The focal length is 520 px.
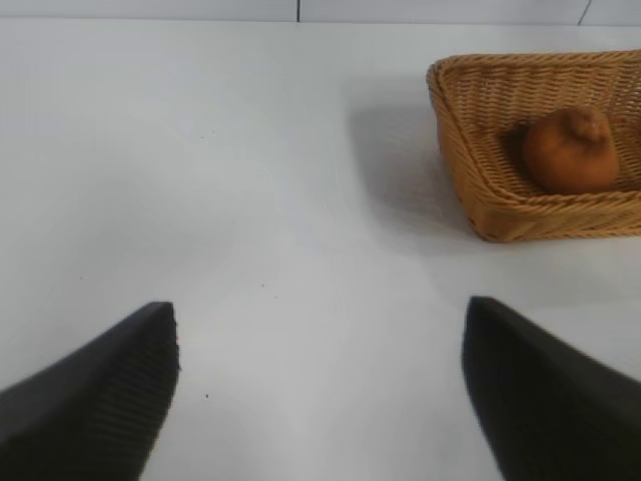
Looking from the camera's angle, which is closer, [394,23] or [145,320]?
[145,320]

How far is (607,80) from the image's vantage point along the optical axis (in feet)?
1.780

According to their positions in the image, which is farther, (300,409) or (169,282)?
(169,282)

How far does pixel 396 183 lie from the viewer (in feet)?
1.688

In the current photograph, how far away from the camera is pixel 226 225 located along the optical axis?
463 millimetres

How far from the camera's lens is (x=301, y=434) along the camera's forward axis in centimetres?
35.8

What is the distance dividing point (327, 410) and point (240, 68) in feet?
1.370

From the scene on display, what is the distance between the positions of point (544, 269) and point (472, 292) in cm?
7.4

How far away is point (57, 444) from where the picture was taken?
71 mm

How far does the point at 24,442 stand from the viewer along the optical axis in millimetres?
63

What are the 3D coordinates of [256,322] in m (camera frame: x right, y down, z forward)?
(-0.055, 0.077, 0.405)

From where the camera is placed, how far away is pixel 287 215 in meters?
0.476

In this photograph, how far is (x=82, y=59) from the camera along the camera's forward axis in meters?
0.607

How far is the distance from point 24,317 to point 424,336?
30.6 cm

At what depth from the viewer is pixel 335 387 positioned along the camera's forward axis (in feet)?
1.243

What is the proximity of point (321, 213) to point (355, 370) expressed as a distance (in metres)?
0.154

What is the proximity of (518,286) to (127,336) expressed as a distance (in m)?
0.403

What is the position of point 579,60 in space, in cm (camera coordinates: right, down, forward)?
(25.3, -16.3, 52.3)

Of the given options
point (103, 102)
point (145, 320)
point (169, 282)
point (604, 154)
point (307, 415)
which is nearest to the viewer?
point (145, 320)

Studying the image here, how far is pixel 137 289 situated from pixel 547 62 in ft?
1.442

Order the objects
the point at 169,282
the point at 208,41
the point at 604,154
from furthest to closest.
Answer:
the point at 208,41, the point at 604,154, the point at 169,282

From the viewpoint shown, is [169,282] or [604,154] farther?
[604,154]

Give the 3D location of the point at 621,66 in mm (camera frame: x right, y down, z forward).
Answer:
(300, -159, 533)
